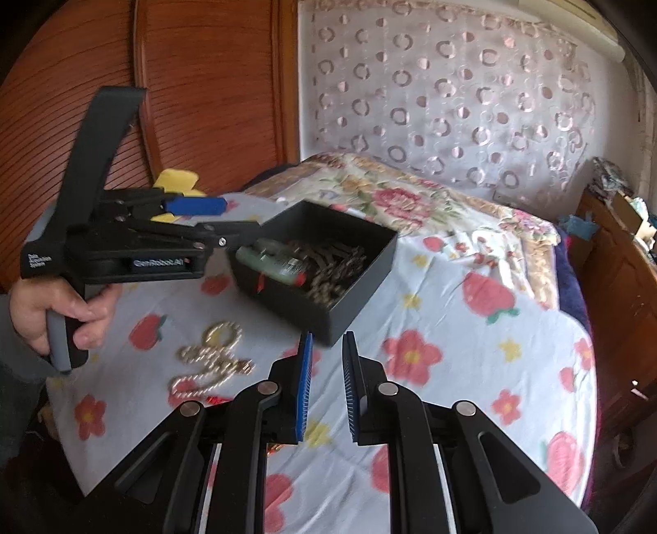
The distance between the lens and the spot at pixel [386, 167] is 124.6 centimetres.
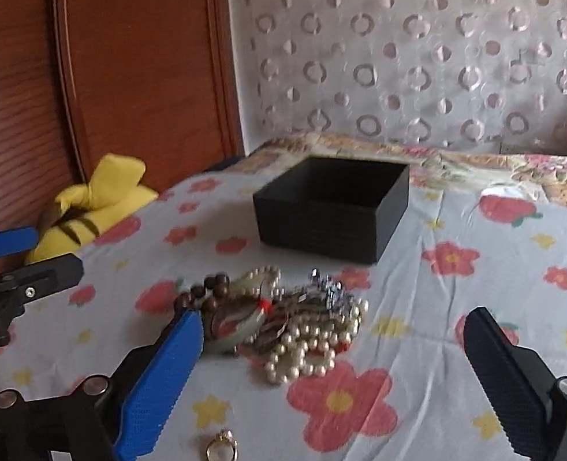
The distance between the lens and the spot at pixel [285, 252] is 35.4 centimetres.
